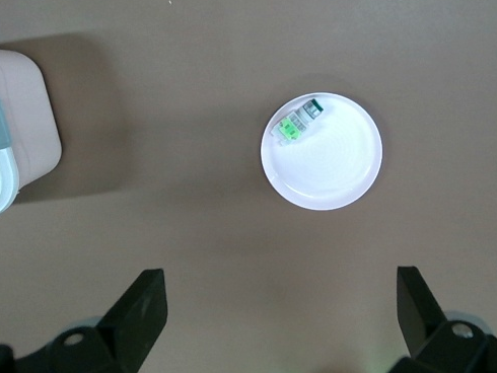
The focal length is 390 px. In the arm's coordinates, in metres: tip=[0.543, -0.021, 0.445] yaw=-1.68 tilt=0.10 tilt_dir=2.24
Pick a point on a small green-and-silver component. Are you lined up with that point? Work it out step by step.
Small green-and-silver component: at (295, 123)
Where the gripper would land: (317, 117)
Gap right in the picture ~ -0.032 m
Gap up in the picture ~ -0.004 m
Picture right, in the arm's axes = (cos(yaw), sin(yaw)) = (cos(-1.68), sin(-1.68)) = (-0.109, -0.994)
Picture up, in the arm's axes = (-sin(yaw), cos(yaw)) = (0.994, -0.109)
Move = gap right * picture right + gap up * picture up = -0.032 * (-0.109, -0.994) + (-0.004) * (0.994, -0.109) = (0.000, 0.032) m
New position = tip + move = (0.543, -0.021) + (0.000, 0.032) = (0.543, 0.011) m
Distance to move = sqrt(0.000**2 + 0.032**2) = 0.032 m
Lined up (within 0.02 m)? 0.032 >= 0.02, so no
